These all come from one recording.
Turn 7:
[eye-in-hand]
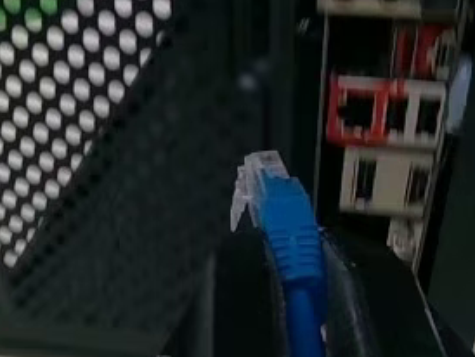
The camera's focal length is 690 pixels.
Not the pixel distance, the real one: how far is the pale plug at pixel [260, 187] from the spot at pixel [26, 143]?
5.2 inches

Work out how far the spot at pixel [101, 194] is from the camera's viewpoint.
8.5 inches

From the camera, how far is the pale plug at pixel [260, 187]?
3.8 inches

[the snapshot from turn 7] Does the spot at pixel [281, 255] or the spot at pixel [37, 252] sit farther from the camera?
The spot at pixel [37, 252]

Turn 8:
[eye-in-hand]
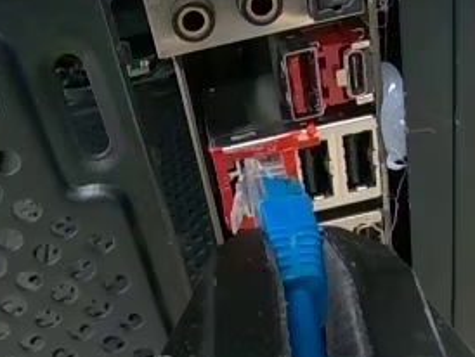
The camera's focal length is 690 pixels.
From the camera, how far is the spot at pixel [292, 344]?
3.2 inches

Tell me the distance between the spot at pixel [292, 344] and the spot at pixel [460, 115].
2.6 inches

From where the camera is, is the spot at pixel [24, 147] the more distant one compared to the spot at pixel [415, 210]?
No

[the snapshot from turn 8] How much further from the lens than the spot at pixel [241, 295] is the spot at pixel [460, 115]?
2.1 inches

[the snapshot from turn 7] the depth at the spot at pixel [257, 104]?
7.5 inches

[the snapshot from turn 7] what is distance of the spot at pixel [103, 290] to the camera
9.5 inches

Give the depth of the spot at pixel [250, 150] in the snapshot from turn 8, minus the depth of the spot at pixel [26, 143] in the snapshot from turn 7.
-3.3 inches

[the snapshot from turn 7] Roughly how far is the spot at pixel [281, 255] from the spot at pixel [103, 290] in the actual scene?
6.6 inches

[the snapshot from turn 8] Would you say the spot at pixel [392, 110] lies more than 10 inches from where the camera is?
No

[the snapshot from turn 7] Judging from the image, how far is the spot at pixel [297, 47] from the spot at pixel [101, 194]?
3.1 inches

